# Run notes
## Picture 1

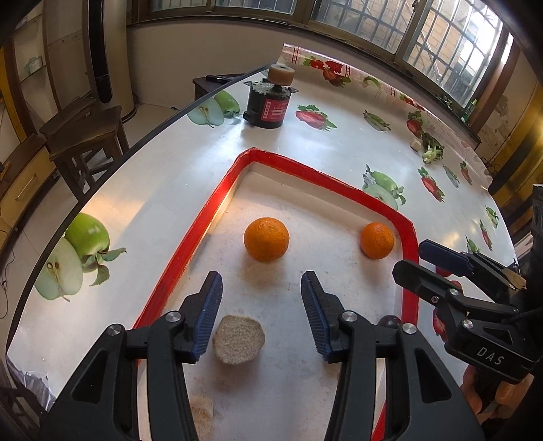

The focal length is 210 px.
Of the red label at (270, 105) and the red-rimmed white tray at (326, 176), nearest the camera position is the red-rimmed white tray.
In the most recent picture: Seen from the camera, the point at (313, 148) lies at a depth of 27.4 cm.
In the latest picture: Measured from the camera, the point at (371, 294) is 17.1 cm away.
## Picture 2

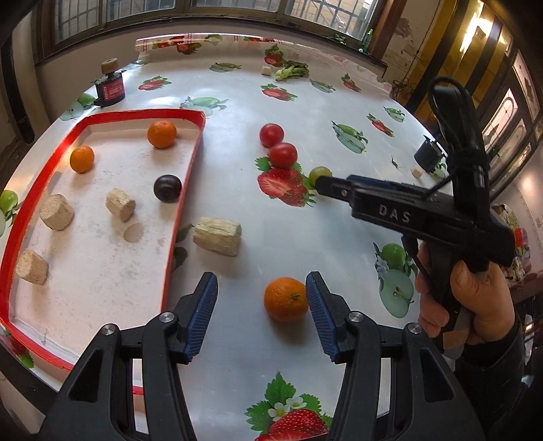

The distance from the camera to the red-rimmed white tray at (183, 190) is 16.7 cm.
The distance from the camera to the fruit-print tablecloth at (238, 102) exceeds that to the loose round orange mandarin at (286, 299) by 18.3 cm.
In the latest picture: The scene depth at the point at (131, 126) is 23.4 cm.
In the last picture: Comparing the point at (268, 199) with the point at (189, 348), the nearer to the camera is the point at (189, 348).
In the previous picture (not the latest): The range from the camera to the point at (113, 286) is 13.4 cm.
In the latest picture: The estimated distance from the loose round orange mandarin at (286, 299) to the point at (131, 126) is 29.3 cm.
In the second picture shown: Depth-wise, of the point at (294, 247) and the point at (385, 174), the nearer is the point at (294, 247).
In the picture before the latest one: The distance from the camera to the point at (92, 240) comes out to 13.9 cm.
